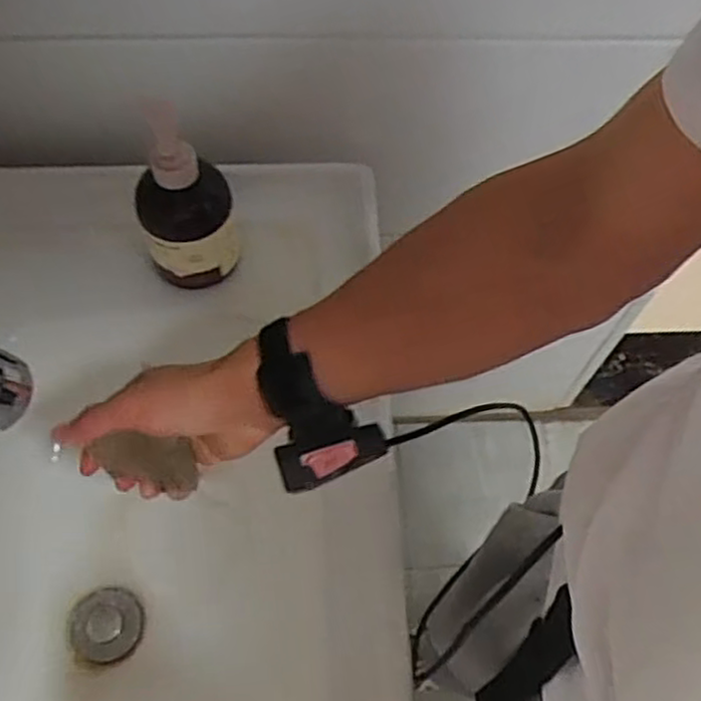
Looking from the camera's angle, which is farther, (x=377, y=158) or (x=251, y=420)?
(x=377, y=158)

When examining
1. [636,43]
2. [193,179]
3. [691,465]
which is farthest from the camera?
[636,43]

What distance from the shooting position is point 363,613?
2.245ft

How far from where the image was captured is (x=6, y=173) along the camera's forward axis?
2.221ft

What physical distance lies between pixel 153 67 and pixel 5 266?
235 mm

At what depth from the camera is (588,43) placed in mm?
700

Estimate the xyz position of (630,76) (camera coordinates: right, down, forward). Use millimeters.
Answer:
(293, -287, 755)

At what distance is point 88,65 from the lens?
68.5cm

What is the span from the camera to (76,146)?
78.4cm

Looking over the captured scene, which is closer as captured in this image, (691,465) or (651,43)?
(691,465)

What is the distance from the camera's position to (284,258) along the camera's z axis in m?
0.69

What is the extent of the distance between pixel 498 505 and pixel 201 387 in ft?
3.33

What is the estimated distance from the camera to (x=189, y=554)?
67.6 cm

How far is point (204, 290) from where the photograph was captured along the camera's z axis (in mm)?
670

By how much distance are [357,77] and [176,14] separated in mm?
185

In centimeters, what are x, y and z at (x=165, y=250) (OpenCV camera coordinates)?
(-15.6, -8.4, 60.9)

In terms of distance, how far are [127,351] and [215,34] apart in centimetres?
30.0

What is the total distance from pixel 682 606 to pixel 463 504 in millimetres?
1099

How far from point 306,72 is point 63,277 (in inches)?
12.03

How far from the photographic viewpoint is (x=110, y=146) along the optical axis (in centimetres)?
79.3

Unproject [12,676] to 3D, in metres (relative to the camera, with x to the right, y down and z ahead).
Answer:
(-0.284, 0.274, 0.607)

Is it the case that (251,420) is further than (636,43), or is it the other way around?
(636,43)

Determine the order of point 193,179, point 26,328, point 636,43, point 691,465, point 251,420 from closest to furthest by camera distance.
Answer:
point 691,465, point 251,420, point 193,179, point 26,328, point 636,43
